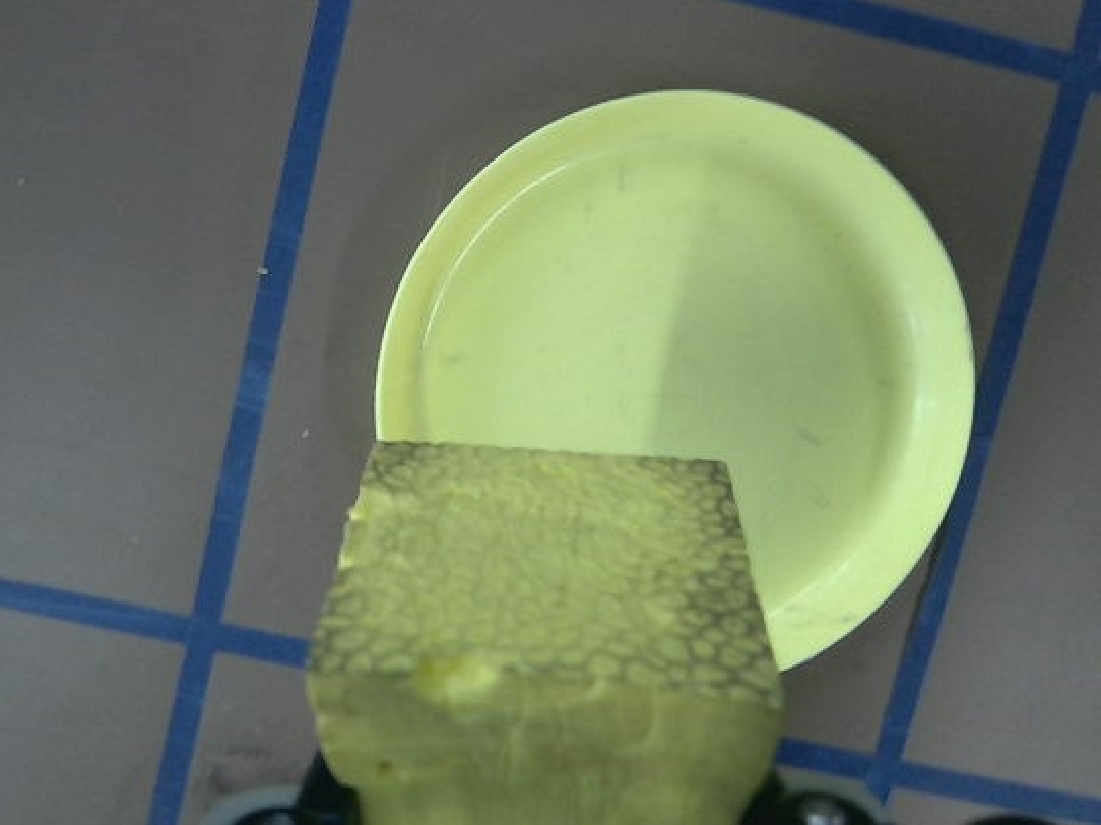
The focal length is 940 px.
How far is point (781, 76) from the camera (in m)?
0.29
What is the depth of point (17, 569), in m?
0.30
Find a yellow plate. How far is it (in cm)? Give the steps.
Location: (683, 271)
Edge pixels: (456, 198), (955, 480)
Size in the image = sqrt((955 - 456)^2 + (480 - 198)^2) = 573 px
Real size: about 18.0 cm
Depth = focal length * real size / size in the image = 940 * 18.0 / 573 = 29.5 cm
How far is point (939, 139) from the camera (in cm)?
29.7
